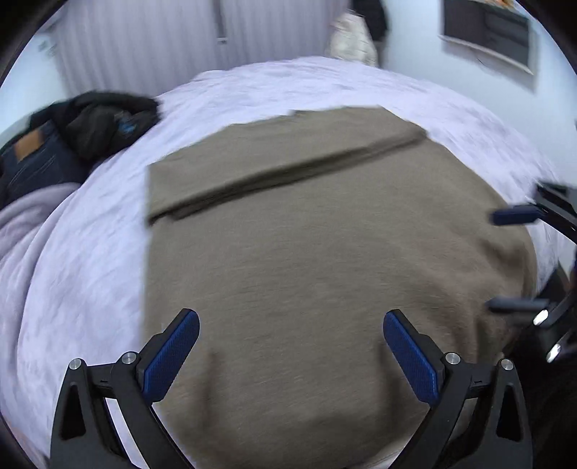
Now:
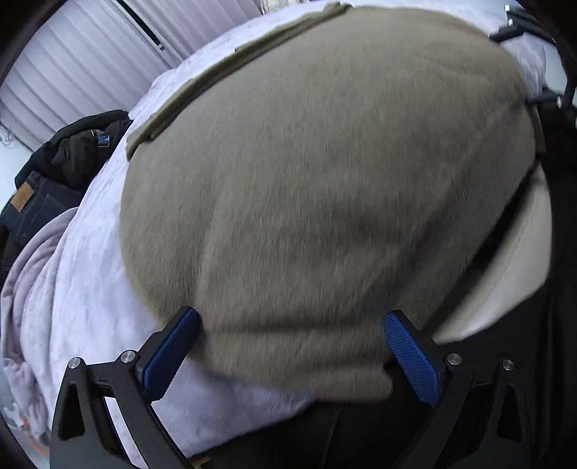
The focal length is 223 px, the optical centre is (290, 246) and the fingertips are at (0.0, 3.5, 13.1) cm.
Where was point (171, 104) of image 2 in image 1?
[204, 194]
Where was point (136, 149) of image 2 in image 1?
[158, 219]
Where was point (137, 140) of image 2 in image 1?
[162, 211]
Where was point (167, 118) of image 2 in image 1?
[199, 202]
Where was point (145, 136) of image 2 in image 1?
[171, 210]
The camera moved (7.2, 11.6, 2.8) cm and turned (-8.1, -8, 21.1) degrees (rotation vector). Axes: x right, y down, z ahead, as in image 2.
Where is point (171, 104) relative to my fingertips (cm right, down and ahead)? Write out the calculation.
Same point in image 1: (204, 194)
Lens distortion: too large to triangulate
Estimated depth ~ 19.5 cm
Right of the camera ~ -14.0 cm
Down from the camera ~ -16.7 cm
From the fingertips = (right, down, depth) - fingertips = (-14.0, -16.7, 19.5) - (0.0, 3.5, 13.1) = (-14.0, -20.2, 6.4) cm
Between the fingers? no
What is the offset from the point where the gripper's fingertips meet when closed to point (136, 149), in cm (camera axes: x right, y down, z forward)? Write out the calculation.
Same point in image 1: (158, 219)
Lens distortion: too large to triangulate
Estimated depth ~ 21.2 cm
Right of the camera ~ -19.4 cm
Down from the camera ~ -12.3 cm
From the fingertips = (right, down, depth) - fingertips = (-19.4, -12.3, 21.2) - (0.0, 3.5, 13.1) = (-19.4, -15.8, 8.1) cm
Between the fingers? no
